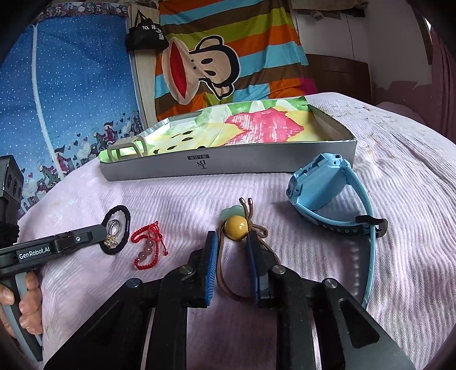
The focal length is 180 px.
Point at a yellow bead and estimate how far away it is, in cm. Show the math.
Pixel: (236, 225)
Endpoints: (236, 215), (236, 240)
Size in pixels = 240 - 215 = 25 px
Real size: about 1.8 cm
Distance from the camera = focal length * real size / size in pixels = 180 * 1.8 / 25 = 13.0 cm
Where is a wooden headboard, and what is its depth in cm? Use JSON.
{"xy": [339, 74], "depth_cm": 105.2}
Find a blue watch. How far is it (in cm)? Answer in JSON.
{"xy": [322, 185], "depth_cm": 11.9}
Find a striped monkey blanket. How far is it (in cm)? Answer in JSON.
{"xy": [217, 57], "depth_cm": 118.3}
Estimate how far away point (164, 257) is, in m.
0.129
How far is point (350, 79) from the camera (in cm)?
103.1
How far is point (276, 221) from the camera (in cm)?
12.9
